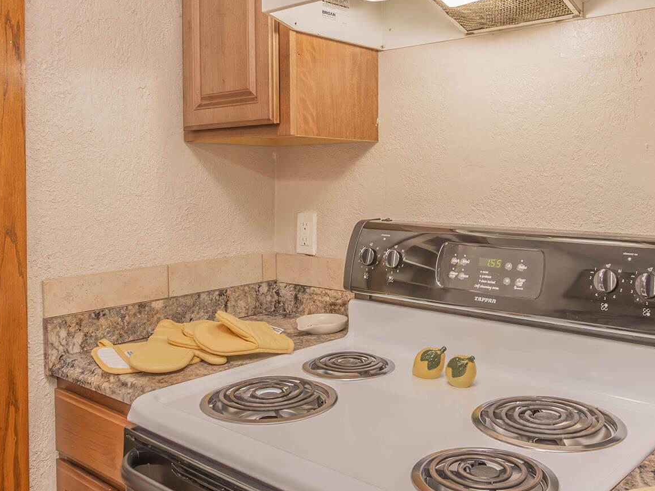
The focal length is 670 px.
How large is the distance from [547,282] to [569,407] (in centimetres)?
25

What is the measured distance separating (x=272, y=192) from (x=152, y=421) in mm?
969

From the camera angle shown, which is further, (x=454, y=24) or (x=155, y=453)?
(x=454, y=24)

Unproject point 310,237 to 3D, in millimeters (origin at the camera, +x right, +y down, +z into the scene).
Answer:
(-48, -27, 1974)

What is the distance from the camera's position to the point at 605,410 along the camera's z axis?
1203 millimetres

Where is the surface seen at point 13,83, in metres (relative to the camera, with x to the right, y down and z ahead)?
(-0.69, -0.36, 1.45)

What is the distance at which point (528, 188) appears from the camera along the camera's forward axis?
4.90 feet

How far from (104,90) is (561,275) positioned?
1.17 metres

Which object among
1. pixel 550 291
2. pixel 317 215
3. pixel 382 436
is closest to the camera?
pixel 382 436

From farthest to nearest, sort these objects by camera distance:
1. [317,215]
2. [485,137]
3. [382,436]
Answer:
1. [317,215]
2. [485,137]
3. [382,436]

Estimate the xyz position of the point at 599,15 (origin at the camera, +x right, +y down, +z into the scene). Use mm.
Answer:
(561, -475, 1330)

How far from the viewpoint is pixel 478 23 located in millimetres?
1473

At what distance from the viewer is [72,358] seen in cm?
163

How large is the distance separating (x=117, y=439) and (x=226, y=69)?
892mm

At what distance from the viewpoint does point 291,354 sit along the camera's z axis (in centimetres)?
156

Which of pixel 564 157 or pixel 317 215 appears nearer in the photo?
pixel 564 157

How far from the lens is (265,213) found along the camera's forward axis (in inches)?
81.0

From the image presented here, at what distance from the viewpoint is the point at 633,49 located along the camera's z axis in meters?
1.30

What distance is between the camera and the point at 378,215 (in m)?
1.80

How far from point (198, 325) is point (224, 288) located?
0.33 meters

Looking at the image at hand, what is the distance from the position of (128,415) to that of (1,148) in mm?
638

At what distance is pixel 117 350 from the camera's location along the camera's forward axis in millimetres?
1598

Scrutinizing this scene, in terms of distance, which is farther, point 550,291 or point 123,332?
point 123,332
